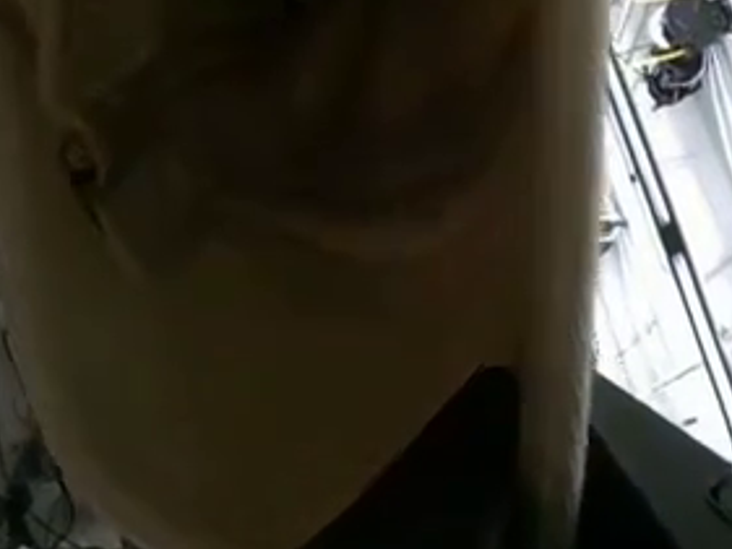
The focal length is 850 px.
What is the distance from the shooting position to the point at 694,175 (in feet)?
12.352

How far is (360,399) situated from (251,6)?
81 mm

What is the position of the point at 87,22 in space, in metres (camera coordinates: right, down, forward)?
(-0.053, -0.049, 0.165)

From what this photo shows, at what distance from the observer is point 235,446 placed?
16.7 cm

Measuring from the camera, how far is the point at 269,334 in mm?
166

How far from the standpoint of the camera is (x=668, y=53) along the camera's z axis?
3.619 meters

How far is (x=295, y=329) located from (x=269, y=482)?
0.030 metres

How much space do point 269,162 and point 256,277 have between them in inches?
0.90

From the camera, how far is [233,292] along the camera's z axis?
0.169 meters

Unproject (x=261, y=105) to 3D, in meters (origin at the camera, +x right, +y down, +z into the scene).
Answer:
(-0.020, -0.034, 0.169)

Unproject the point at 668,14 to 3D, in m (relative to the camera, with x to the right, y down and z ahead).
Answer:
(1.334, -1.150, 3.545)

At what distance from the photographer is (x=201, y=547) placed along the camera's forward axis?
6.65 inches

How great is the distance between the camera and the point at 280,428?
16.3cm

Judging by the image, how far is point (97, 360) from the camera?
0.584 ft

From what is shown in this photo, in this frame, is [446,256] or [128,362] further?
[128,362]

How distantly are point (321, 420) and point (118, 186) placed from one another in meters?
0.063

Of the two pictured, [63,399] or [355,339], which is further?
[63,399]

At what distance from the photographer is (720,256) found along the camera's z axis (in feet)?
12.261

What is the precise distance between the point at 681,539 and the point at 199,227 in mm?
128

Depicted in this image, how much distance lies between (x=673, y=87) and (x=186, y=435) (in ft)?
12.826
